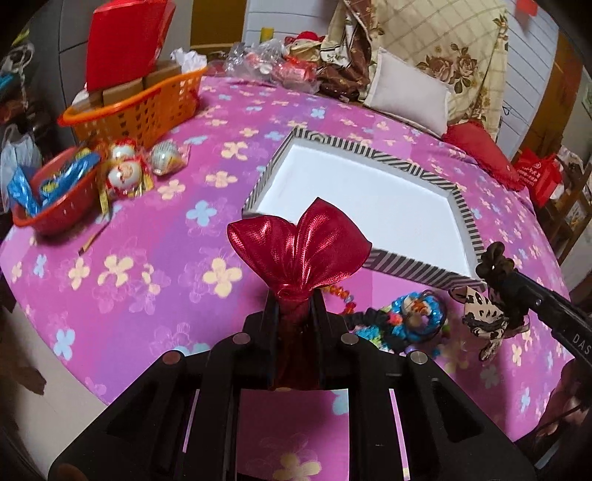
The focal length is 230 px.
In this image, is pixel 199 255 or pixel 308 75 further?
pixel 308 75

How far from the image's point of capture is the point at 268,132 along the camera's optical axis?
0.42 meters

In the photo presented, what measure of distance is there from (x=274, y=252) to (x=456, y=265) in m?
0.30

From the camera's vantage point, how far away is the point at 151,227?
0.774 feet

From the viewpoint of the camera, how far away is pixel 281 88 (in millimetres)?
678

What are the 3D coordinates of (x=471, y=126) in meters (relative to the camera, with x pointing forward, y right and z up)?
(0.718, 0.837, 0.543)

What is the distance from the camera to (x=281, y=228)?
0.12 metres

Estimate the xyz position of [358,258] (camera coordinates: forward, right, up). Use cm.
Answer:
(11.9, 3.5, -0.8)

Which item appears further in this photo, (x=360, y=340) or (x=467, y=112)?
(x=467, y=112)

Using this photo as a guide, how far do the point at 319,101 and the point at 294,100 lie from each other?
0.09 meters

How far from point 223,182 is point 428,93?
104.4 cm

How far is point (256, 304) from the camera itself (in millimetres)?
203

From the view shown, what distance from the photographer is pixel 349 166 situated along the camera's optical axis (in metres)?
0.37

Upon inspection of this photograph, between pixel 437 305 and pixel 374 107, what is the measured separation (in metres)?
0.88

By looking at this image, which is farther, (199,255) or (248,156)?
(248,156)

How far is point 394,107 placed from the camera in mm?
775

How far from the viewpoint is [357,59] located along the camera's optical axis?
2.364 ft

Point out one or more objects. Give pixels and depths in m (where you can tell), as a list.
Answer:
- red cushion (481, 148)
- orange basket (141, 107): 0.259 m
- red bowl-shaped basket (56, 196)
- striped box (407, 265): 0.221 m
- white pillow (407, 93): 0.753 m
- shiny red pouch (296, 252): 0.110 m
